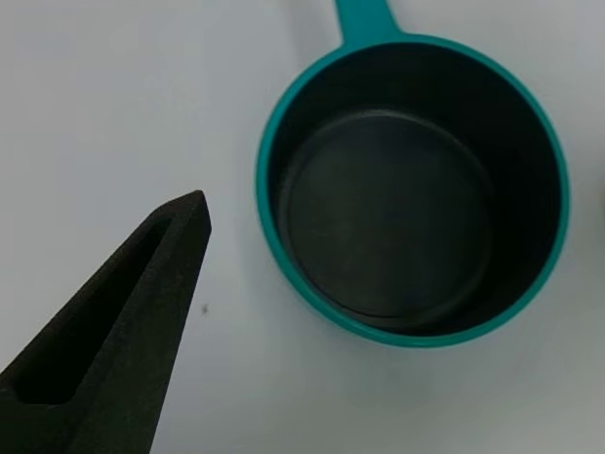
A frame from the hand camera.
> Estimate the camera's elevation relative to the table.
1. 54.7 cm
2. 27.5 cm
2.
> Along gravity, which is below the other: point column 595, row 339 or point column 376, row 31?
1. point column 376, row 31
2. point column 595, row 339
2.
